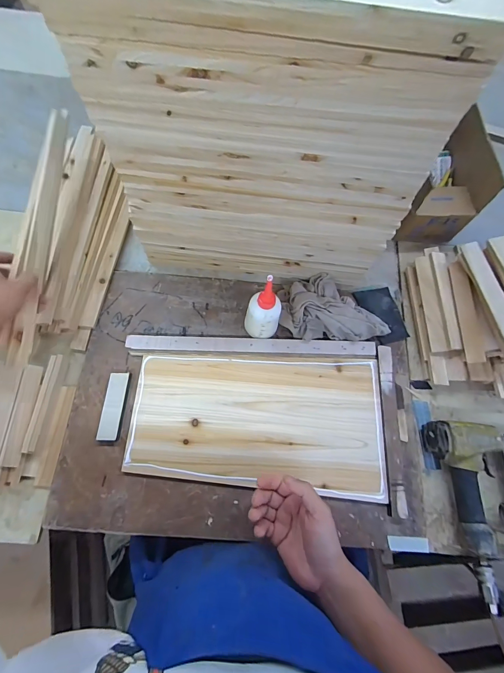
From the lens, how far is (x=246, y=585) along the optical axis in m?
0.356

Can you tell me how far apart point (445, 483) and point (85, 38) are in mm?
762

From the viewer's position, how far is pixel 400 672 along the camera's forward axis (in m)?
0.343

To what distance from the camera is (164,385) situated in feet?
1.806

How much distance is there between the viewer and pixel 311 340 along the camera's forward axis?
1.929ft

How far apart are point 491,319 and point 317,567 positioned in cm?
48.1

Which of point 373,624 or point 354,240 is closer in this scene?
point 373,624

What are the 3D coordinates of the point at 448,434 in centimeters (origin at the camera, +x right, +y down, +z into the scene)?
(31.6, 15.7, 50.8)

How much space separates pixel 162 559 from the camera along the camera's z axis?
1.726ft

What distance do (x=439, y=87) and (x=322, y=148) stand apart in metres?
0.130

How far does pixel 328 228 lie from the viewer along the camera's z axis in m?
0.517

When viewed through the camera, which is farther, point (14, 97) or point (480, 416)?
point (14, 97)

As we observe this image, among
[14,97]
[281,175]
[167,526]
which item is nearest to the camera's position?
[281,175]

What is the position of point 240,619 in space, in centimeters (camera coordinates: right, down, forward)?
(-1.1, 27.1, 30.4)

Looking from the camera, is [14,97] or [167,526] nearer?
[167,526]

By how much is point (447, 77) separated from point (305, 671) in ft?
1.848

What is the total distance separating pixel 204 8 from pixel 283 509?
55.4 cm

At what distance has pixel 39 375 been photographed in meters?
0.529

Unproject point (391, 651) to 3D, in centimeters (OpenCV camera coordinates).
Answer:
(15.4, 34.9, 35.0)

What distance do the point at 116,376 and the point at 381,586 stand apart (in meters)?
1.071

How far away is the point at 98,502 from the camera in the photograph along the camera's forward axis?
0.491 metres

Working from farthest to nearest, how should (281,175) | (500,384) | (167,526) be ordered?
(500,384)
(167,526)
(281,175)

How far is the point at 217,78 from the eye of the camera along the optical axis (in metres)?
0.332
